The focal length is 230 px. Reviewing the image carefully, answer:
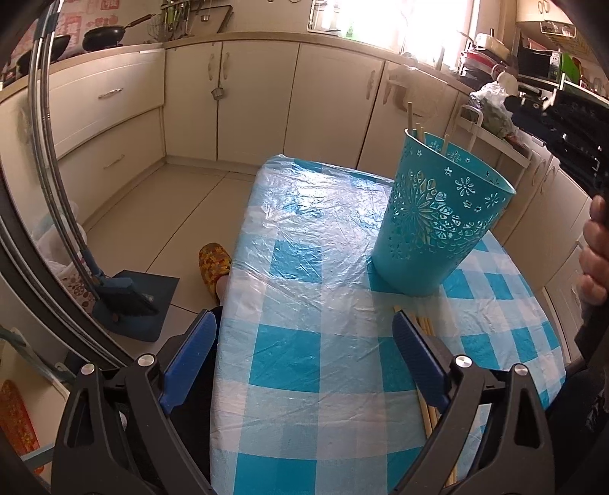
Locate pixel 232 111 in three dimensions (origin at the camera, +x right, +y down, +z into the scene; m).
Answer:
(-0.342, -0.662, 0.966)

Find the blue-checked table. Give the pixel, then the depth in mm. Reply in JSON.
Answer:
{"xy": [312, 343], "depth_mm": 191}

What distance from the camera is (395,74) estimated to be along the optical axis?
699mm

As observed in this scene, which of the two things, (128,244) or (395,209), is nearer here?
(395,209)

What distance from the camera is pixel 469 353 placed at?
0.19 meters

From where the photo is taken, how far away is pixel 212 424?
0.403 feet

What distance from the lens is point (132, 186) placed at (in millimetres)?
980

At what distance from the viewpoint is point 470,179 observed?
0.14 meters

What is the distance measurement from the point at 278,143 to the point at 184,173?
568 millimetres

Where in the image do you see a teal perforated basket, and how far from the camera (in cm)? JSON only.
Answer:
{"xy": [438, 225], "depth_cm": 17.9}

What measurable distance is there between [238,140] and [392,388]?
1.20 m

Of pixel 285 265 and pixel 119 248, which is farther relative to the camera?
pixel 119 248

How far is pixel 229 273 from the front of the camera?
0.23 m

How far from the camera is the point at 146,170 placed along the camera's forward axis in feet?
3.46

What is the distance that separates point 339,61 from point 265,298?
3.296 ft

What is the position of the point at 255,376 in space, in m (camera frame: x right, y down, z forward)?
(-0.036, 0.099, 0.159)

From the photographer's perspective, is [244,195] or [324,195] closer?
[324,195]

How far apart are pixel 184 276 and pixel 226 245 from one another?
0.661 feet

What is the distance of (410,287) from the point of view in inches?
9.39
